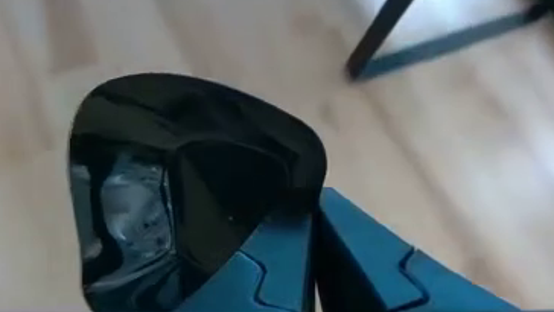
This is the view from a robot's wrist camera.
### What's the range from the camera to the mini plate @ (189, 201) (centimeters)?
12.3

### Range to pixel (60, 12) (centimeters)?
32.4

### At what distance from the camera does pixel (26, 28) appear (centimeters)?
31.3

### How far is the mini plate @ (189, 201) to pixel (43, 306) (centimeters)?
17.2

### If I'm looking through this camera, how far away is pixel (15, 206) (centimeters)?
26.7

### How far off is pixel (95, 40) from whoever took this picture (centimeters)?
32.2

